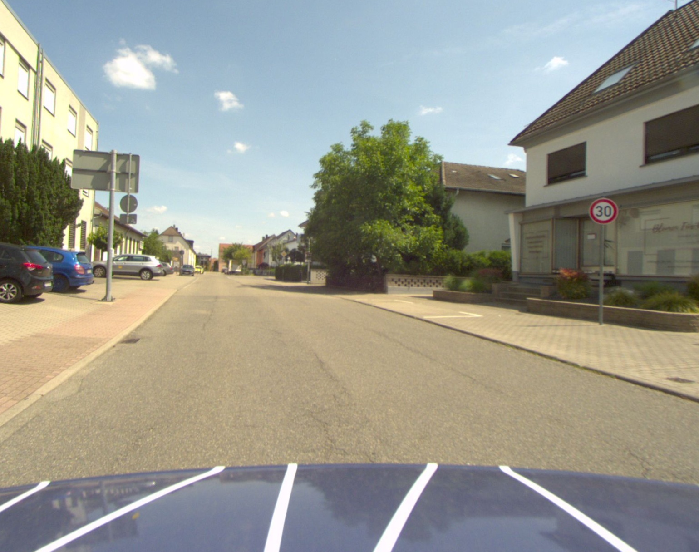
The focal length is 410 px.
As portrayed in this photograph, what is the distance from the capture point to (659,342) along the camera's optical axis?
8969 millimetres

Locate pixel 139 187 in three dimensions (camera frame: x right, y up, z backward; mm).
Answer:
(-6935, 2884, -12587)

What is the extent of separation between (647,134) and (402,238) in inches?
405

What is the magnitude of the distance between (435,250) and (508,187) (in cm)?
745

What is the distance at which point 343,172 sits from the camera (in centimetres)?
2371

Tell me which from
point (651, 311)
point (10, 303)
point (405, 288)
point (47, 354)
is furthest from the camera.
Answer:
point (405, 288)

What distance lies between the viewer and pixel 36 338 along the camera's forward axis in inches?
278

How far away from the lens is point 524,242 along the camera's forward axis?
19.7 m

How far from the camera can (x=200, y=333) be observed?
9027 millimetres

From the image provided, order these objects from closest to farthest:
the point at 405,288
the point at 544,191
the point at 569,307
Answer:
the point at 569,307
the point at 544,191
the point at 405,288

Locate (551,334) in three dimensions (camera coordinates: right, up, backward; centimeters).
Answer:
(435, -127, -994)

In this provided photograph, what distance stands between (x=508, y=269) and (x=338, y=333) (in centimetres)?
1776

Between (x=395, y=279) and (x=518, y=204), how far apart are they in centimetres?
1148

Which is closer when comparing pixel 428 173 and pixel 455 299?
pixel 455 299

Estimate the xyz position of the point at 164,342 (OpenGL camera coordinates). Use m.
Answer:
(-3.79, -1.36, -8.01)

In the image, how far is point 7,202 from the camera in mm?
12850

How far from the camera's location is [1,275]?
8.96 m

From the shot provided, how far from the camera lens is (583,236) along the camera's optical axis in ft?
57.9

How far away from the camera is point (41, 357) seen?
19.7 feet

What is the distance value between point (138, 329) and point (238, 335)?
2.39m

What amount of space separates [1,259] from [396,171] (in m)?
19.4

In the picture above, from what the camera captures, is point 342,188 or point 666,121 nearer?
point 666,121

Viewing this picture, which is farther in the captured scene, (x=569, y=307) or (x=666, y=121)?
(x=666, y=121)
